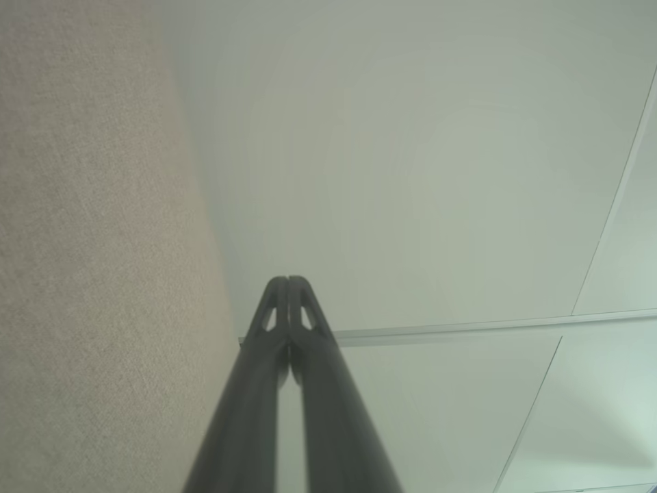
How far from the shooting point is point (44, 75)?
0.529 feet

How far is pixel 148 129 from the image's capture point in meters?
0.28

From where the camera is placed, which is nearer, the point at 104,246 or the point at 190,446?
the point at 104,246

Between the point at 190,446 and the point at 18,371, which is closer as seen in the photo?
the point at 18,371

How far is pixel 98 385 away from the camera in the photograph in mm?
195

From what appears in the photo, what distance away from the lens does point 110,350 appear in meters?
0.21

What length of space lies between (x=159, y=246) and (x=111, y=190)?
74mm

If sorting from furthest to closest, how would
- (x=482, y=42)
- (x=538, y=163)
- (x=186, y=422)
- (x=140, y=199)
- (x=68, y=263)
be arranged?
(x=538, y=163) > (x=482, y=42) > (x=186, y=422) > (x=140, y=199) > (x=68, y=263)

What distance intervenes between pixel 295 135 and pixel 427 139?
22.5 centimetres

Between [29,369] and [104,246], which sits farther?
[104,246]

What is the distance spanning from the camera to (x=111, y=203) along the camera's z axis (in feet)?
0.70

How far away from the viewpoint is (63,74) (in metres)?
0.17

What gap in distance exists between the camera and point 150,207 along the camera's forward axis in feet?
0.88

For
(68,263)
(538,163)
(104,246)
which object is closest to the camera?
(68,263)

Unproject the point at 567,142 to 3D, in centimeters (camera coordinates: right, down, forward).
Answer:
(40.5, -17.7, 60.6)

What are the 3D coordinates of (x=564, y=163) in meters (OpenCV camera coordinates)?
(0.410, -0.146, 0.623)

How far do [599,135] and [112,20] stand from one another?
0.73 meters

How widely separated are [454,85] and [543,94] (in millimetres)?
146

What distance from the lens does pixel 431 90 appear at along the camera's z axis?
54.8 centimetres

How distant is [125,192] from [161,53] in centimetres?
18.0

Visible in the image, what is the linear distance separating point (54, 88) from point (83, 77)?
32 millimetres

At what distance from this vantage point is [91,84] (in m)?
0.20

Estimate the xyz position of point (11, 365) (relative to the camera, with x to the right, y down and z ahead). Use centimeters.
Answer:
(-14.6, 5.6, 13.8)
